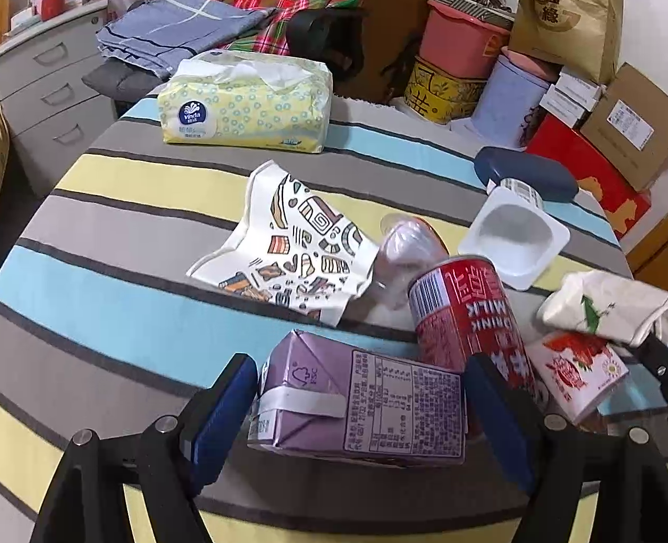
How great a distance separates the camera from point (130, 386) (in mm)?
125

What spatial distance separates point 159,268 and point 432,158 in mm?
243

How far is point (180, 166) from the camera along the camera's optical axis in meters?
0.21

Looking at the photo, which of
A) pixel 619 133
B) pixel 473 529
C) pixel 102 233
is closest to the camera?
pixel 473 529

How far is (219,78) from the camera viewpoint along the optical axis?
192mm

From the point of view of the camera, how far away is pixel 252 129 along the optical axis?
217mm

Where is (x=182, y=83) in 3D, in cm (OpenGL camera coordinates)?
(-11.5, 13.6, -19.0)

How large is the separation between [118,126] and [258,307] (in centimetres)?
23.5

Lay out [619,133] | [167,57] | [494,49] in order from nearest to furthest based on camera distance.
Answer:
[167,57] < [619,133] < [494,49]

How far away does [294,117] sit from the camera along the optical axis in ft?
0.69

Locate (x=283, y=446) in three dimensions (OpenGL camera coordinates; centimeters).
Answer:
(-1.5, -4.8, -7.9)

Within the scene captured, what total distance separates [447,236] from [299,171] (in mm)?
119

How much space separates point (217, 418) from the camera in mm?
79

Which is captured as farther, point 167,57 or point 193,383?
point 167,57

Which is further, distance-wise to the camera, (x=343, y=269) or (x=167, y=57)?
(x=167, y=57)

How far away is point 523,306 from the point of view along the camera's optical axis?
0.20 metres

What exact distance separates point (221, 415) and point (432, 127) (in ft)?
1.05

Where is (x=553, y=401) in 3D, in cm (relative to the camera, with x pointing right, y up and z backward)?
(10.4, -6.3, -12.0)

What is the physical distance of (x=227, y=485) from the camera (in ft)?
0.36

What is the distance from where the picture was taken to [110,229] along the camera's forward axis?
17.1cm

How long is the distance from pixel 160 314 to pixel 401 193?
0.19 meters

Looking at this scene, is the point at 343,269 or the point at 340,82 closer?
the point at 343,269
